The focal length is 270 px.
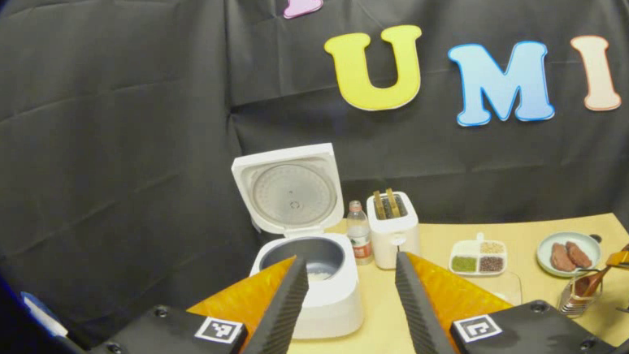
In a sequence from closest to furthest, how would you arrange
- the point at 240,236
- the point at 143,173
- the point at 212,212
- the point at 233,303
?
the point at 233,303 → the point at 143,173 → the point at 212,212 → the point at 240,236

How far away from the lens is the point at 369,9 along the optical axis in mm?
777

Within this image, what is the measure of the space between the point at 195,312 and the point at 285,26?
1204 millimetres

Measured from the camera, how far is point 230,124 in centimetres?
120.3

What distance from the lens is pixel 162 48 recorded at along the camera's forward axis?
2.752 feet

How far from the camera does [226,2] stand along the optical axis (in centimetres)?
107.3

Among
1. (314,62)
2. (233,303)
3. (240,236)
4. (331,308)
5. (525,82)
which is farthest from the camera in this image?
(240,236)

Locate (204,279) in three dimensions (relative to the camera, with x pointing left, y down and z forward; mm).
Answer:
(510, 538, 1023)

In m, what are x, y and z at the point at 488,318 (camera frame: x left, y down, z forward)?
(-0.056, 0.059, 0.062)

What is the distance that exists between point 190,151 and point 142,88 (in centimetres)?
36.8

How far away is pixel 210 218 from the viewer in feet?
3.61

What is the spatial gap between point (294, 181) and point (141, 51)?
87.5cm

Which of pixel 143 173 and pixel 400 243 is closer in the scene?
pixel 400 243

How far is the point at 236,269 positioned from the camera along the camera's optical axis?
3.896ft

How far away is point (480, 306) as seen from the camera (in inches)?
2.96

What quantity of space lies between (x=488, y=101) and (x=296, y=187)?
0.71 m

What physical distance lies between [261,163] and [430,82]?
2.120ft

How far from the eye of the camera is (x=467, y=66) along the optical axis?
0.69 metres

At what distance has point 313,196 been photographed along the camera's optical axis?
670 mm

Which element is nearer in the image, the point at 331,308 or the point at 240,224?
the point at 331,308

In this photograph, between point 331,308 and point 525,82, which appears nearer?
point 331,308

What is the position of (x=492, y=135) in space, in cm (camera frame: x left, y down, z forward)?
(-61.7, -14.7, 73.6)

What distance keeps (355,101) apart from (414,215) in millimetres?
529
